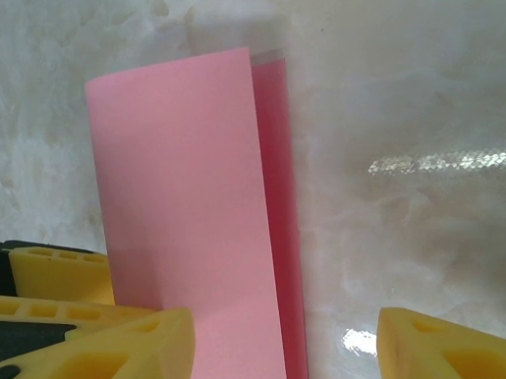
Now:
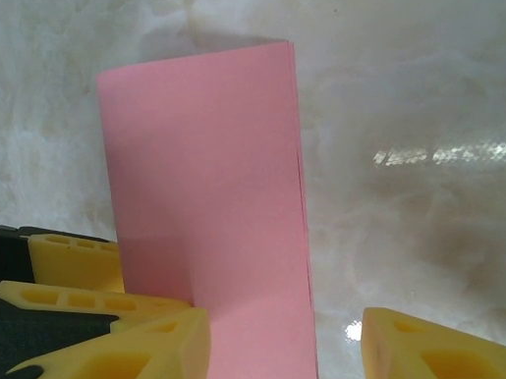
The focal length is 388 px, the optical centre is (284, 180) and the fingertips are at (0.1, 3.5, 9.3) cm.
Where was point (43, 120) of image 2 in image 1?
[47, 128]
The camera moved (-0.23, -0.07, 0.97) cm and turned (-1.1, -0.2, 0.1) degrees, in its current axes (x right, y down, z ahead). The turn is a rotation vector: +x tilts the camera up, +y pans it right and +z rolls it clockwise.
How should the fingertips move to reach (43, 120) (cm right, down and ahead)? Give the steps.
Same point in image 1: (47, 128)
Lens distortion: small
Without the rotation = (47, 128) rotated by (1.1, 0.2, -0.1) degrees = (48, 121)
Parallax in x = 48 - 43 = 5 px, too small to triangulate
Estimated depth ≈ 26.1 cm
Right of the camera ≈ -16.4 cm
Down from the camera ≈ -4.1 cm
Offset = (right, down, depth) - fingertips = (-16.4, -4.1, 26.1) - (0.1, 3.5, 9.3) = (-16.5, -7.6, 16.8) cm
Between the fingers? no
